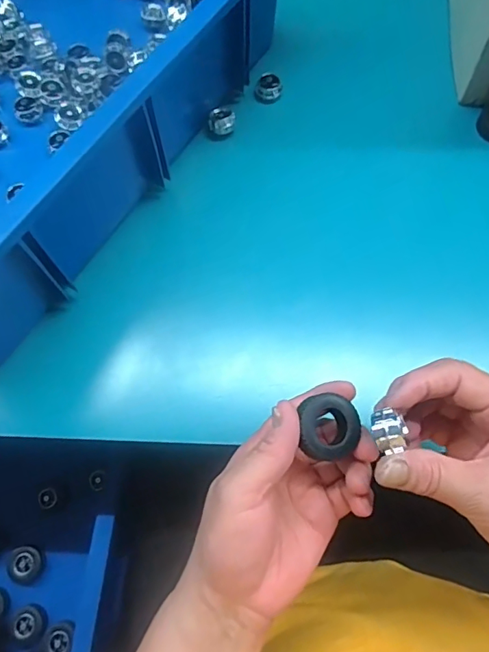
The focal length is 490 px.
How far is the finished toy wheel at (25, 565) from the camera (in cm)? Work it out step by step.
Edges: (25, 546), (25, 584)
True size ≈ 4.1 cm
Size in the image = 584 - 546 = 38 px
Distance = focal length · true size / size in the image = 490 · 4.1 / 38 = 52.9 cm
